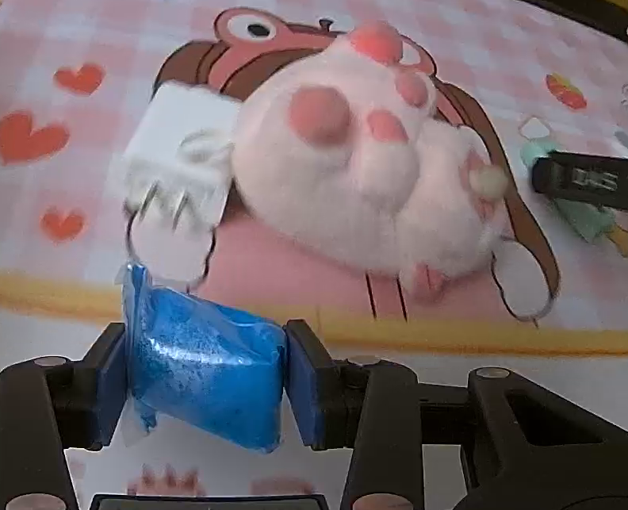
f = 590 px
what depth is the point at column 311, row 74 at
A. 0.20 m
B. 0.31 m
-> A.
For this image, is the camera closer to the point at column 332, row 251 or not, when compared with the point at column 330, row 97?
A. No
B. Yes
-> A.
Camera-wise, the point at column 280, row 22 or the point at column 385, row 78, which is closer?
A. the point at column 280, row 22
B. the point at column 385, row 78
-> B.
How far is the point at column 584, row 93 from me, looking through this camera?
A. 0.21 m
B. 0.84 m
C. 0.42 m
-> C.
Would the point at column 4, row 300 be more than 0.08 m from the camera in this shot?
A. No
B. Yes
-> B.
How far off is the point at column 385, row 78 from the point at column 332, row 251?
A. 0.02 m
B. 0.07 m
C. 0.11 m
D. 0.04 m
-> B.
